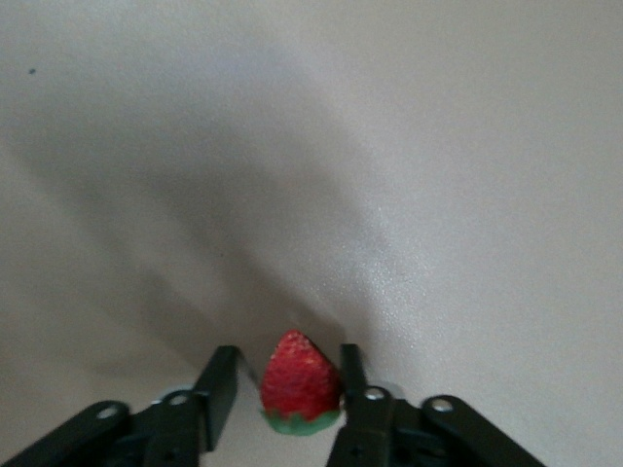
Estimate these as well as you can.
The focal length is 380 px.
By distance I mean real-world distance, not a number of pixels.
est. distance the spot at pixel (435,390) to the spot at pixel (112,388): 5.3 in
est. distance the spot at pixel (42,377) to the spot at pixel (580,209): 9.2 in
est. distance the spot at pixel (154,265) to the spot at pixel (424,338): 4.6 in
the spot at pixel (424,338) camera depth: 6.3 in
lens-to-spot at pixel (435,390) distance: 6.4 in
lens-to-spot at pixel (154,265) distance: 5.9 in
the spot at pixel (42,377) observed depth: 5.9 in
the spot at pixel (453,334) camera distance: 6.3 in
